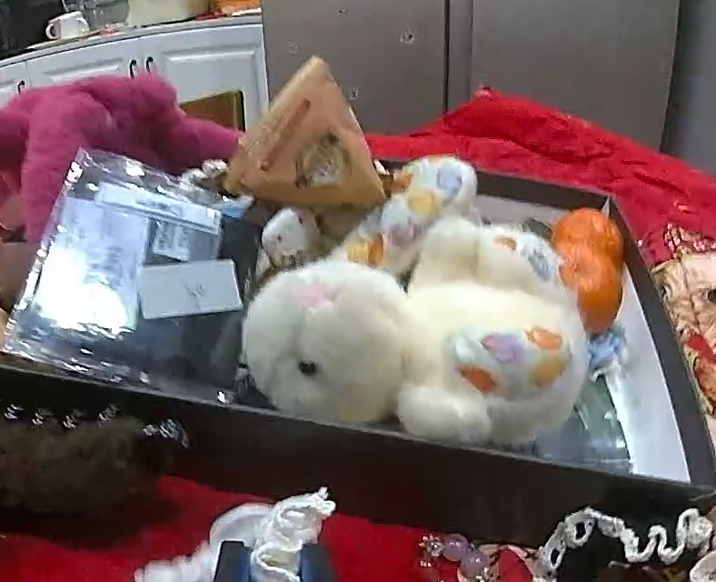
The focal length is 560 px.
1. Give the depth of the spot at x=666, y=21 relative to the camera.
~97.4 cm.
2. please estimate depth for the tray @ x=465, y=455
~13.6 cm.
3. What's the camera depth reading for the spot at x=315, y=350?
~15.4 cm.
